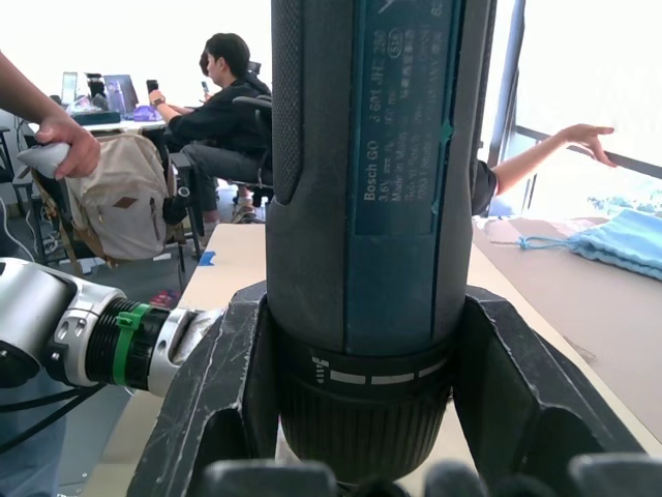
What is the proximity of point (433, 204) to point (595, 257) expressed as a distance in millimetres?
600

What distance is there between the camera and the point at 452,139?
0.202 feet

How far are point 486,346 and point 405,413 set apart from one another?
20 millimetres

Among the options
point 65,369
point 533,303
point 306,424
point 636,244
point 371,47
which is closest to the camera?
point 371,47

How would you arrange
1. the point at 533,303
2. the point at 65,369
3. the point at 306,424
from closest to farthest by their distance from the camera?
the point at 306,424 → the point at 65,369 → the point at 533,303

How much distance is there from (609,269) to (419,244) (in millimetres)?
585

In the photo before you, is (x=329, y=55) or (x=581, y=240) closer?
(x=329, y=55)

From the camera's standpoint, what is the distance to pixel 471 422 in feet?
0.249

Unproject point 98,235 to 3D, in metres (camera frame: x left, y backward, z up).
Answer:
(0.711, -1.233, 0.030)

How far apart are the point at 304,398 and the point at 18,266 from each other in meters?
0.273

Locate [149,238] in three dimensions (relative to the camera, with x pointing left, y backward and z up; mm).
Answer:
(584, -1298, 21)

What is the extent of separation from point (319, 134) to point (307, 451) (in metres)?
0.064

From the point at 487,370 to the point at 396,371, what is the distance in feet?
0.050

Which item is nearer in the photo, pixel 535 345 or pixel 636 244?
pixel 535 345

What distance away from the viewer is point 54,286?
26.3 cm

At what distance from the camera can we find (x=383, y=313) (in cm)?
6.6

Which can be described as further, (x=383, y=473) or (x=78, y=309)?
(x=78, y=309)

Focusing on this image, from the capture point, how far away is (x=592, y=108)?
106.4 cm

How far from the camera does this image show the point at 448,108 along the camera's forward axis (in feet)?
0.197

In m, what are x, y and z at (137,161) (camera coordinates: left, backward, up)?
(0.572, -1.188, 0.247)

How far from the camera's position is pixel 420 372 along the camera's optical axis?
0.072m

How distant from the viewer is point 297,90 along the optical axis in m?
0.061

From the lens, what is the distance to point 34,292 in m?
0.254
